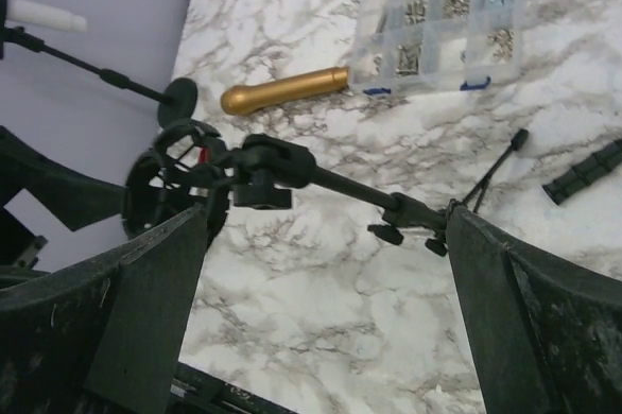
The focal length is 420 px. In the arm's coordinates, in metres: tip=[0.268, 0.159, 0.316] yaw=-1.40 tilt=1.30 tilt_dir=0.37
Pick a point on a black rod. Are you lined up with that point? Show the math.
Black rod: pixel (326, 179)
Spot straight below the gripper: (525, 276)
Error right in the picture ≈ -0.045 m
Error up in the picture ≈ 0.038 m
Picture right, in the arm's axes = (cos(yaw), sin(yaw)) = (cos(-1.40), sin(-1.40)) = (0.170, -0.985)
Picture up, in the arm's axes = (-sin(yaw), cos(yaw)) = (0.985, 0.170)
Move = error right × picture right + error up × picture up = -0.045 × (0.170, -0.985) + 0.038 × (0.985, 0.170) = (0.030, 0.051) m
Target = tip + move = (0.268, 0.159) + (0.030, 0.051) = (0.298, 0.210) m
Length of the move = √(0.030² + 0.051²) = 0.059 m
Lined up (within 0.02 m)? 0.059 ≥ 0.02, so no
